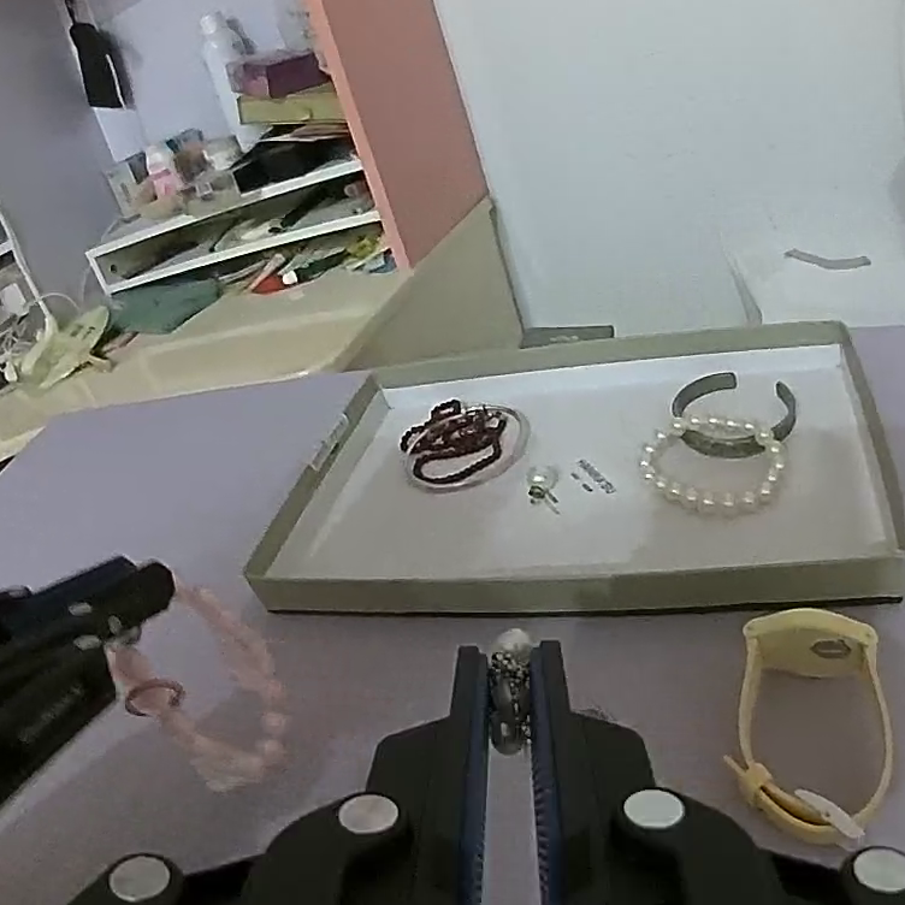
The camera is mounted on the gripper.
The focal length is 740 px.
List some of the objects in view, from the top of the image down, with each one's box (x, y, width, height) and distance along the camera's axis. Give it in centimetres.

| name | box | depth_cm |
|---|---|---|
| white bottle | [201, 13, 64, 140] | 78.4 |
| white metal rack | [88, 156, 287, 140] | 90.3 |
| pearl bracelet | [639, 416, 148, 100] | 32.5 |
| yellow wristband | [724, 609, 170, 237] | 22.9 |

